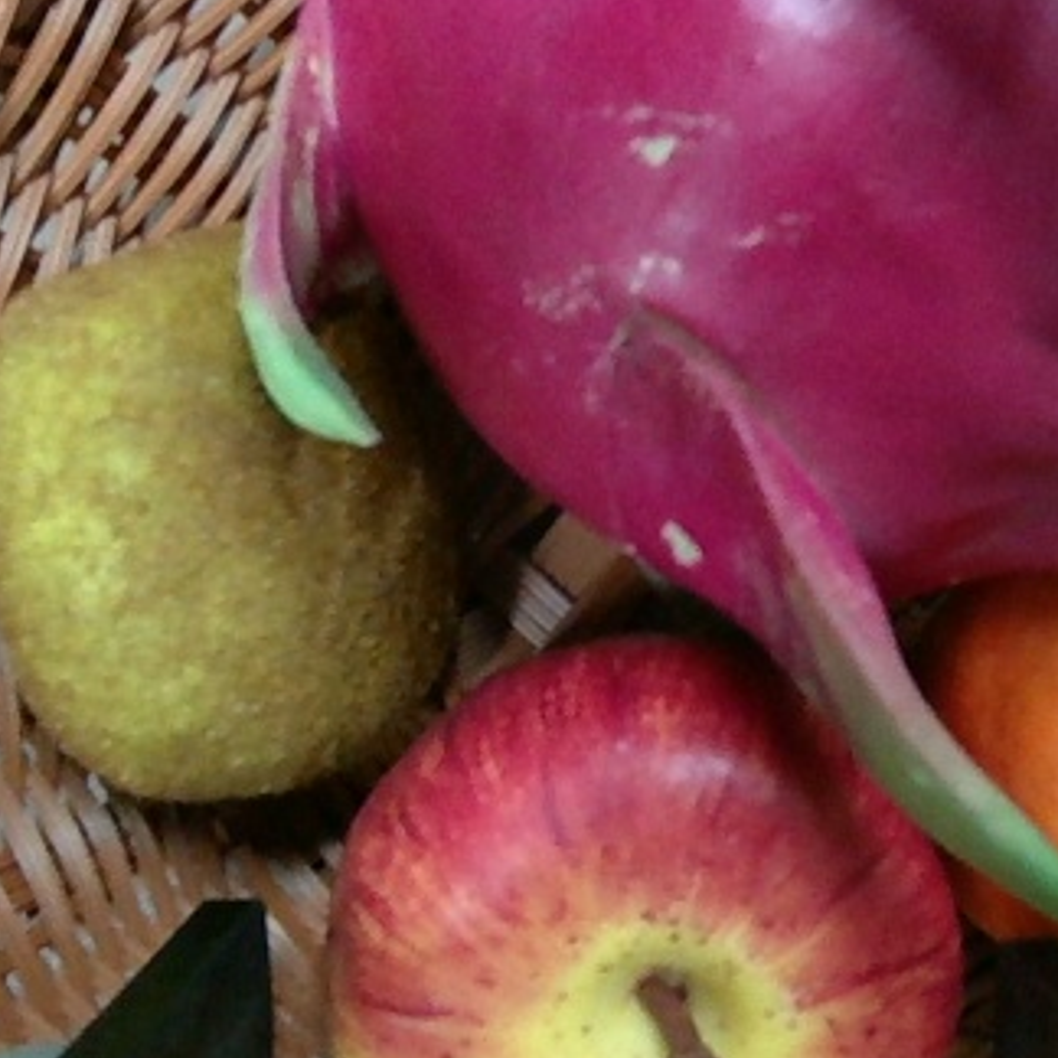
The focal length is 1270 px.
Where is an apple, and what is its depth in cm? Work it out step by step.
Position in the image: (651, 974)
Opposite edges: (331, 955), (958, 955)
Size in pixels = 958 - 331 = 627 px
Actual size ≈ 6.5 cm
Depth = focal length * actual size / size in pixels = 1270 * 6.5 / 627 = 13.2 cm
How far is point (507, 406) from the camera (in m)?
0.121
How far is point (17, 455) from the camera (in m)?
0.134
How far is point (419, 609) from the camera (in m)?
0.158
